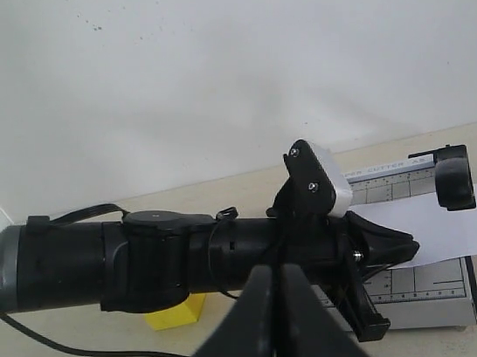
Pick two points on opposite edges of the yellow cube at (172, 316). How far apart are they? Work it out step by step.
Actual size: about 6.5 cm
Edges: (151, 326), (202, 304)
Size in pixels = sqrt((202 - 151)^2 + (326 - 304)^2) = 56 px
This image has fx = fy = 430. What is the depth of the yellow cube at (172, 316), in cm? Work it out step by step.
Depth = focal length * actual size / size in pixels = 430 * 6.5 / 56 = 49.9 cm
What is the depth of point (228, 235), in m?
0.304
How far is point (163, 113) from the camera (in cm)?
76.5
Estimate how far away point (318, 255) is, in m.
0.304
